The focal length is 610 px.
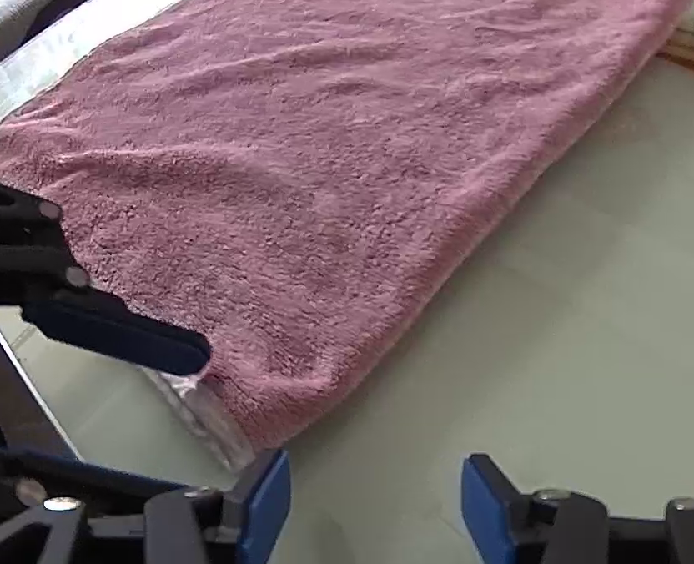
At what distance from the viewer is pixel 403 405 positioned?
193 millimetres

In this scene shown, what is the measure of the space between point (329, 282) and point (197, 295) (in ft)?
0.17

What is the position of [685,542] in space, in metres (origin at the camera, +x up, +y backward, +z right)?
(-0.037, -0.074, 0.049)

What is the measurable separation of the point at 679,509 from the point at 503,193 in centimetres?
15.8

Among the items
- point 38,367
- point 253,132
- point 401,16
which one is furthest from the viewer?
point 401,16

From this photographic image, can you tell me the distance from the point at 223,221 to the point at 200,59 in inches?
6.37

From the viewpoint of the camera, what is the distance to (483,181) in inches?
9.11

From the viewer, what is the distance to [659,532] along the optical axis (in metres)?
0.09

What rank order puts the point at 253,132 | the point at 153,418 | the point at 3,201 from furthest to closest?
the point at 253,132, the point at 153,418, the point at 3,201

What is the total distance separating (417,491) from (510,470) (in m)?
0.03

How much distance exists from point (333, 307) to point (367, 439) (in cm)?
4.9

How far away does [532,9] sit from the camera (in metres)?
0.32

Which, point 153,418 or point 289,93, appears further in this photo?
point 289,93

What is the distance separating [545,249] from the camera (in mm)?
218

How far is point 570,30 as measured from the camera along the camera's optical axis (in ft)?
0.98

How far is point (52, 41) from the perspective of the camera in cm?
49.5

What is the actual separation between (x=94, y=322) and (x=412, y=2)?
27.6cm

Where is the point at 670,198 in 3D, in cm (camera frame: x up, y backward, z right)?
(3.4, -21.9, 12.6)

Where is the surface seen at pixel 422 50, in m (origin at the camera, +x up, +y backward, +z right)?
(0.123, -0.312, 0.039)

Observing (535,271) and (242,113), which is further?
(242,113)

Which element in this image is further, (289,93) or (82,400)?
(289,93)

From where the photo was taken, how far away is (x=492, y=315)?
0.676 feet

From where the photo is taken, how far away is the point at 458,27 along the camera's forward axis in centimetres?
32.0
